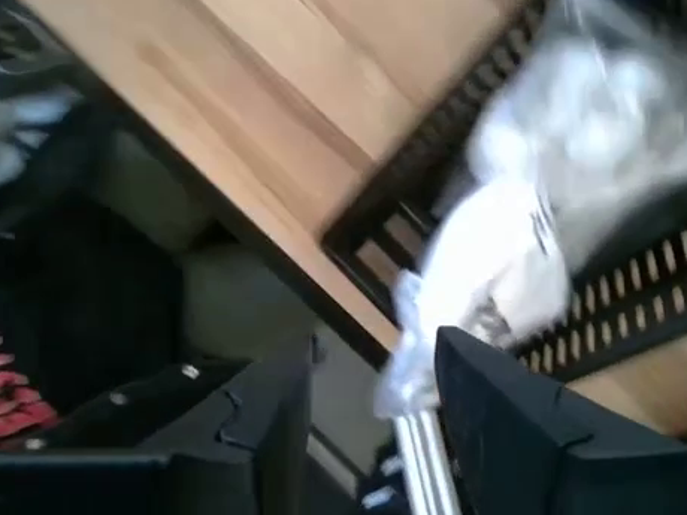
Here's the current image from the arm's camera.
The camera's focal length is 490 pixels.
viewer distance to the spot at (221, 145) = 28.4 centimeters.
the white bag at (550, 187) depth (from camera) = 15.1 centimeters.
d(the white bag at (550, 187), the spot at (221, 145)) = 19.6 centimeters.
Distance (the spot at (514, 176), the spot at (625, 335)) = 7.0 centimeters.
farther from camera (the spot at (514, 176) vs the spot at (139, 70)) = The spot at (139, 70).
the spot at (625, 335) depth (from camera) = 16.9 centimeters.
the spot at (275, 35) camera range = 23.2 centimeters.
